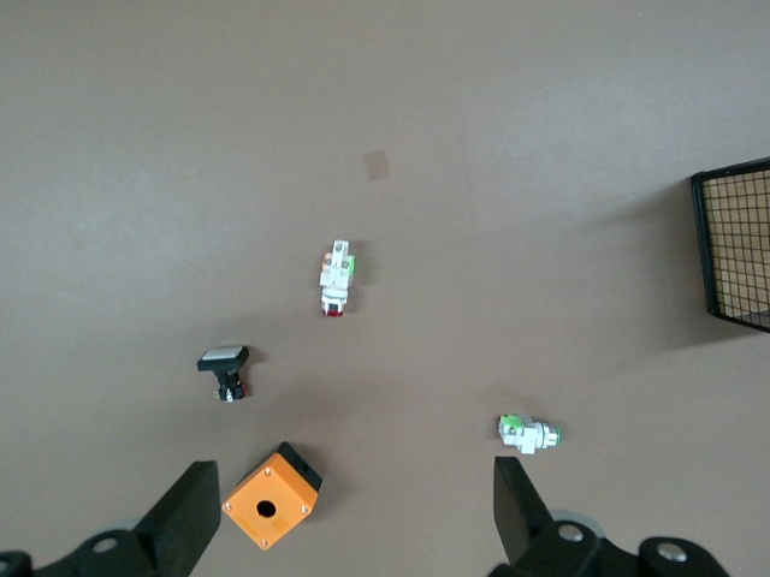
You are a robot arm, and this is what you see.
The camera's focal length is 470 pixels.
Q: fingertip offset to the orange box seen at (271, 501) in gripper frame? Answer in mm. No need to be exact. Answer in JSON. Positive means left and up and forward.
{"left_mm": 119, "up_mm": -196, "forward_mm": 329}
